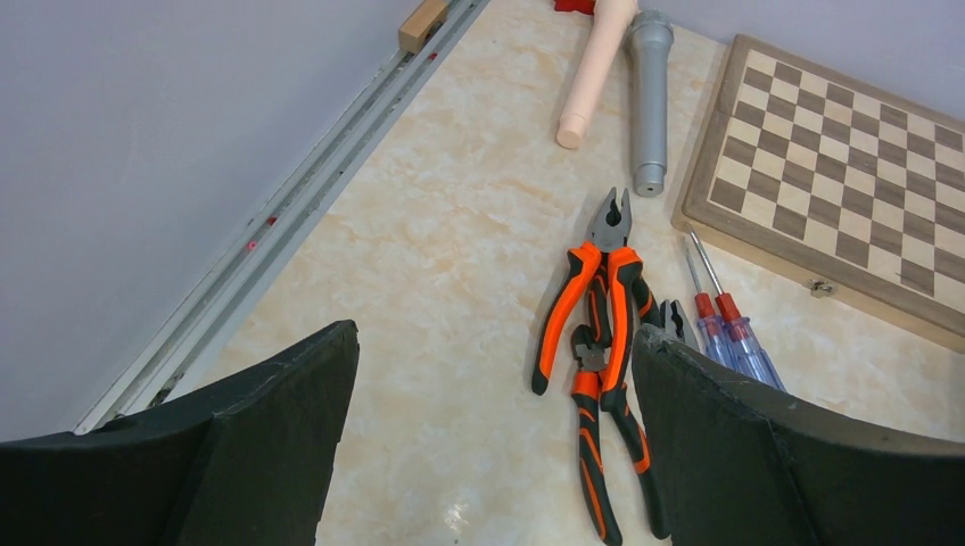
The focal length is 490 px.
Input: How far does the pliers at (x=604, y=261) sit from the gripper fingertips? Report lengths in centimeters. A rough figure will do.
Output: Approximately 28 cm.
